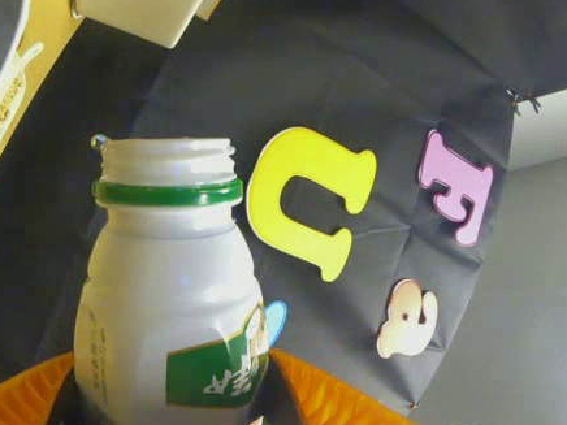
Operator: What's the depth of the surface at (x=234, y=397) in this frame? Reply in plain English.
Robot: I'd estimate 104 millimeters.
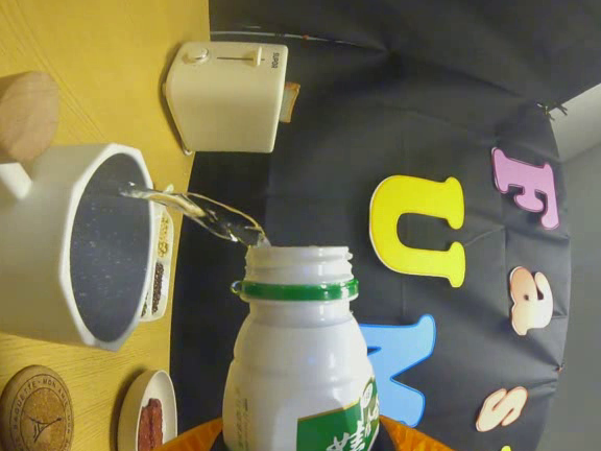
Operator: What's the depth of the white cup near (x=19, y=242) in this frame? Reply in plain English.
Robot: I'd estimate 68 millimeters.
